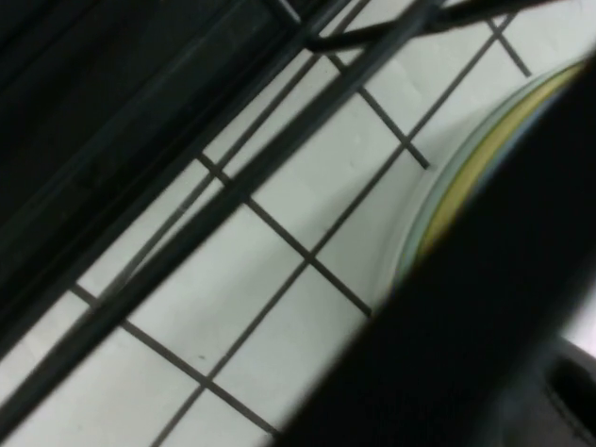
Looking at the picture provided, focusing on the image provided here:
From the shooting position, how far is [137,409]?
20.5 cm

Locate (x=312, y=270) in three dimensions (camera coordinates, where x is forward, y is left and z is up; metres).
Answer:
(0.225, -0.006, -0.018)

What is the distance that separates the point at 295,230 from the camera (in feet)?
0.72

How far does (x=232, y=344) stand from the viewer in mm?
216

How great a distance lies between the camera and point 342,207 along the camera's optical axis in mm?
224

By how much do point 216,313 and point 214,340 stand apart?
10mm

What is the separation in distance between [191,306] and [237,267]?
0.02 meters

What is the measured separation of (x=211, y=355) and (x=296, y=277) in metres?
0.04

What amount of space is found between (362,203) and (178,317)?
3.26 inches

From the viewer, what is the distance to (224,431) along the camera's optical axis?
8.58 inches

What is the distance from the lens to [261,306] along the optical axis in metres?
0.22

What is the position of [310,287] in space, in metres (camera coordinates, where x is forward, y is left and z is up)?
(0.226, -0.005, -0.025)

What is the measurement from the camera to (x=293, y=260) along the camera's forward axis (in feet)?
0.73

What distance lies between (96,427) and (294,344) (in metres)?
0.08

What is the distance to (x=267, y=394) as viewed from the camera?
0.22 m

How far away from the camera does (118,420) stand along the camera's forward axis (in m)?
0.20

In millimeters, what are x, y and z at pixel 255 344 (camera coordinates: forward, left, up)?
(220, 16, -47)

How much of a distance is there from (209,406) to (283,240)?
0.07m
